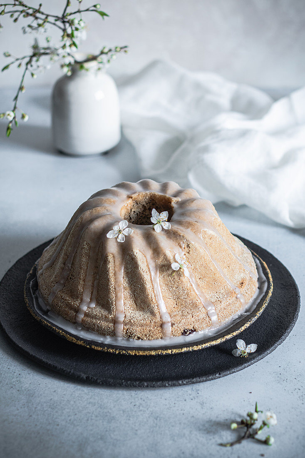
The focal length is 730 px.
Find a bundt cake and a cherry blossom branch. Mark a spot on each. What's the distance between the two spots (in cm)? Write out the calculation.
Bundt cake: at (147, 264), depth ≈ 67.1 cm
Cherry blossom branch: at (254, 427), depth ≈ 62.0 cm
Offset in the image plane ≈ 16.4 cm
Depth offset = 67.1 − 62.0 = 5.1 cm
Straight-line distance = √(offset in the image plane² + depth offset²) = √(16.4² + 5.1²) = 17.2 cm
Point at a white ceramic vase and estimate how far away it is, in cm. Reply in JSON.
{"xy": [85, 113], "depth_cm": 110.0}
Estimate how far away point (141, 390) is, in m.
0.653
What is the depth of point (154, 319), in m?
0.664
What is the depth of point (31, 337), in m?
0.684
